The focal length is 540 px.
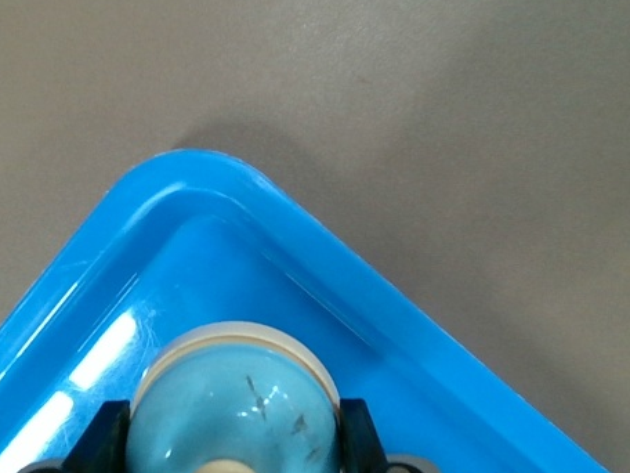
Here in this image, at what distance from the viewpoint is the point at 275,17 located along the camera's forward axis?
0.199 m

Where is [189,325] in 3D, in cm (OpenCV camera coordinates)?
(-5.0, 3.6, 21.0)

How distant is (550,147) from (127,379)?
0.189 metres

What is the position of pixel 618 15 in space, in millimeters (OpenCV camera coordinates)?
(111, -82, 205)

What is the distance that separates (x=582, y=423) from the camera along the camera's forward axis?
0.226 metres

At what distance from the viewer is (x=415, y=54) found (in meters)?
0.204

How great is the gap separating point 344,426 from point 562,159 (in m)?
0.137

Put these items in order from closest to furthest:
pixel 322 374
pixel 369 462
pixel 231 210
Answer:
pixel 369 462 < pixel 322 374 < pixel 231 210

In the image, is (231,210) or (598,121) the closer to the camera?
(231,210)

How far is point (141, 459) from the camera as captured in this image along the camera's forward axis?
0.133 metres

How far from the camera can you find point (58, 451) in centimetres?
21.3

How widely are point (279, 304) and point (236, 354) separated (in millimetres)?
71

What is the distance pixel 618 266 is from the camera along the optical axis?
0.218 metres

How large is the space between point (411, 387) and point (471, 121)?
10.7cm

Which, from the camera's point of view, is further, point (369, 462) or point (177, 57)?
point (177, 57)

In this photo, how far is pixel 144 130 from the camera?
20.2 centimetres

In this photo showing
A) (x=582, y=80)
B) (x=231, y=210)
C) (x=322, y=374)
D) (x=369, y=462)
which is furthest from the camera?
(x=582, y=80)

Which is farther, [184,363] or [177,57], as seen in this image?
[177,57]

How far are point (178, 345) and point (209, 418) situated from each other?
0.031m

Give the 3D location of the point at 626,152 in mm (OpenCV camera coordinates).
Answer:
(118, -32, 212)

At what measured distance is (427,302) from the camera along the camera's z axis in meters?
0.216

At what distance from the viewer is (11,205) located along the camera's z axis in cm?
20.3
